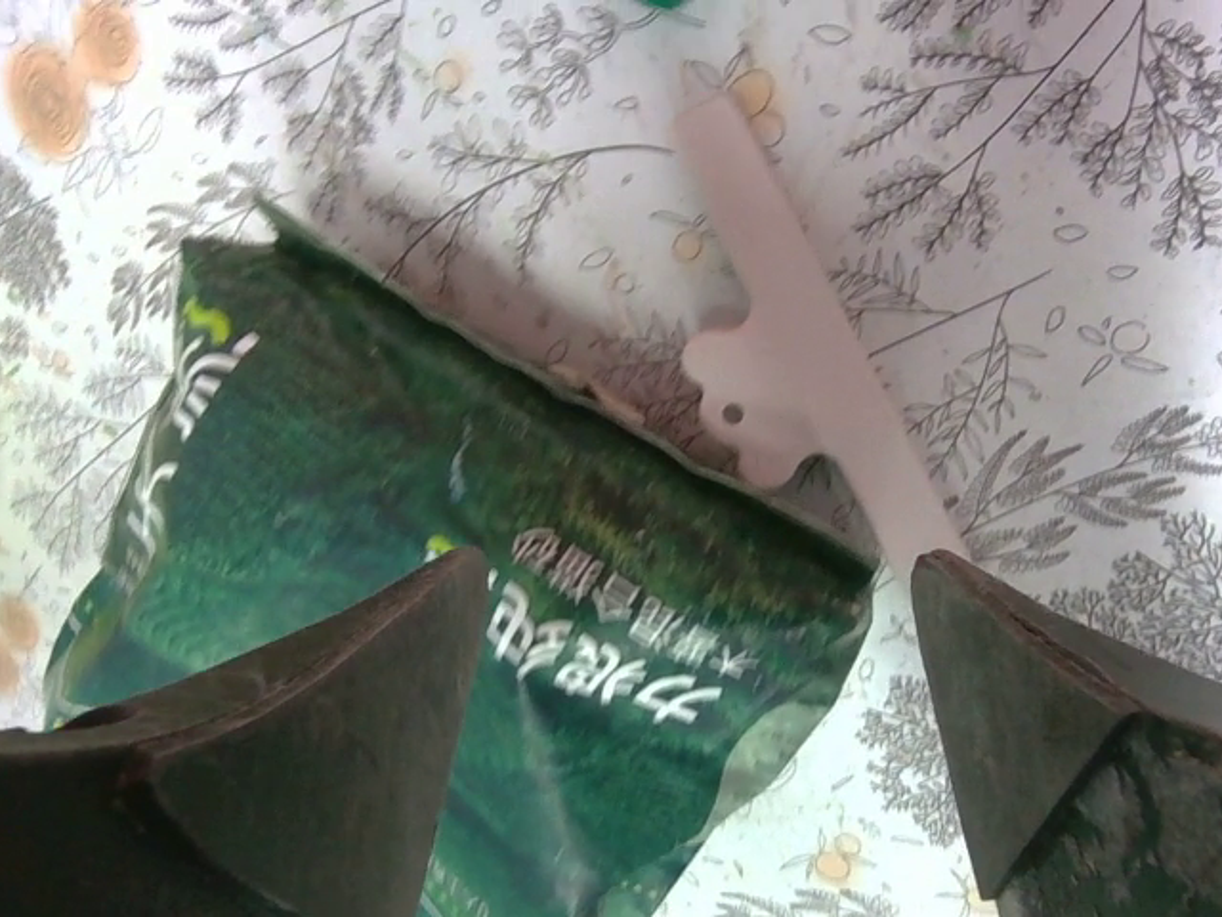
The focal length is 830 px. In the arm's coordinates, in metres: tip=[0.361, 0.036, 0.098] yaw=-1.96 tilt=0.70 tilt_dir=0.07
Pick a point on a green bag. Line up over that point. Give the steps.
Green bag: pixel (354, 447)
Going straight down, the gripper lands at: (766, 502)
Offset right in the image ≈ -0.086 m
Offset up in the image ≈ 0.013 m
Image right, in the arm's axes = (cos(yaw), sin(yaw)) = (cos(-1.96), sin(-1.96)) = (-0.379, -0.925)
Image up, in the arm's axes = (-sin(yaw), cos(yaw)) = (0.925, -0.379)
Move = offset right × image right + offset up × image up = -0.086 × (-0.379, -0.925) + 0.013 × (0.925, -0.379) = (0.045, 0.075) m
Goal = tip + move = (0.361, 0.036) + (0.045, 0.075) = (0.406, 0.111) m
Distance to move = √(0.045² + 0.075²) = 0.087 m
Lined up before the move (within 0.02 m)? 0.087 ≥ 0.02, so no
